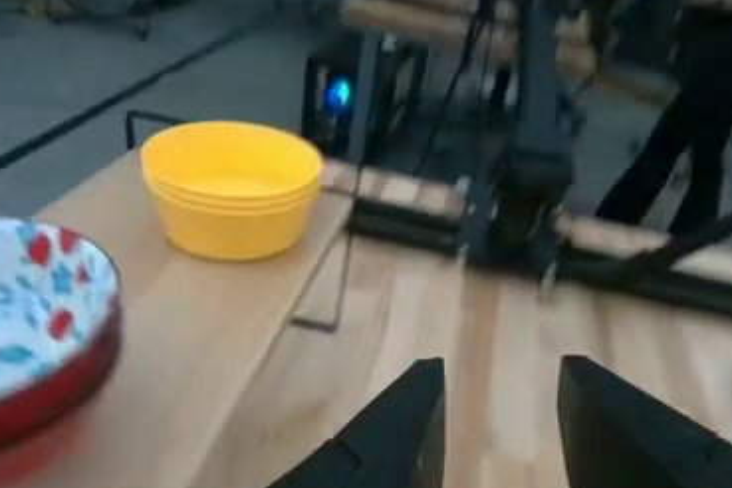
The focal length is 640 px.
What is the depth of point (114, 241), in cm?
43.4
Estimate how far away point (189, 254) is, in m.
0.439
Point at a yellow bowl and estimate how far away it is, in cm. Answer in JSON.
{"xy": [231, 161], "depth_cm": 49.5}
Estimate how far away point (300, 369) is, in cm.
57.8
